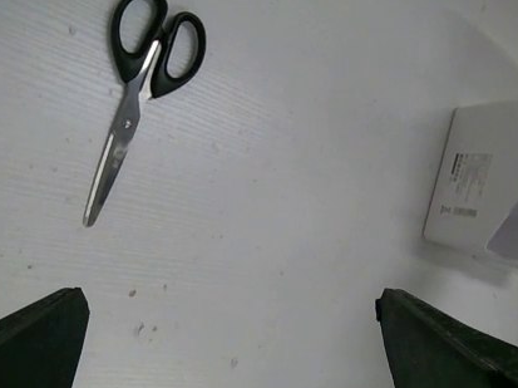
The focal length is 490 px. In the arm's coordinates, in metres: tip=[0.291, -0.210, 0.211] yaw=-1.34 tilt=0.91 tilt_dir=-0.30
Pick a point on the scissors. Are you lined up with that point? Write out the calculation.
Scissors: at (141, 63)
Spot straight below the gripper: (74, 235)
Error right in the image ≈ 0.045 m
Error up in the image ≈ 0.111 m
Image right, in the arm's axes = (cos(yaw), sin(yaw)) = (cos(-1.34), sin(-1.34)) = (0.229, -0.973)
Image up, in the arm's axes = (-sin(yaw), cos(yaw)) = (0.973, 0.229)
Move = error right · image right + error up · image up = 0.045 · (0.229, -0.973) + 0.111 · (0.973, 0.229) = (0.118, -0.018) m
Target = tip + move = (0.291, -0.210) + (0.118, -0.018) = (0.409, -0.228) m
Length of the move = √(0.118² + (-0.018)²) = 0.119 m
Lined up (within 0.02 m)? 0.119 ≥ 0.02, so no
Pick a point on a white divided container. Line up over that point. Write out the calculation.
White divided container: at (506, 150)
Spot straight below the gripper: (74, 235)
Error right in the image ≈ 0.367 m
Error up in the image ≈ 0.060 m
Image right, in the arm's axes = (cos(yaw), sin(yaw)) = (cos(-1.34), sin(-1.34)) = (0.229, -0.973)
Image up, in the arm's axes = (-sin(yaw), cos(yaw)) = (0.973, 0.229)
Move = error right · image right + error up · image up = 0.367 · (0.229, -0.973) + 0.060 · (0.973, 0.229) = (0.142, -0.343) m
Target = tip + move = (0.291, -0.210) + (0.142, -0.343) = (0.433, -0.553) m
Length of the move = √(0.142² + (-0.343)²) = 0.371 m
Lined up before moving (within 0.02 m)? 0.371 ≥ 0.02, so no
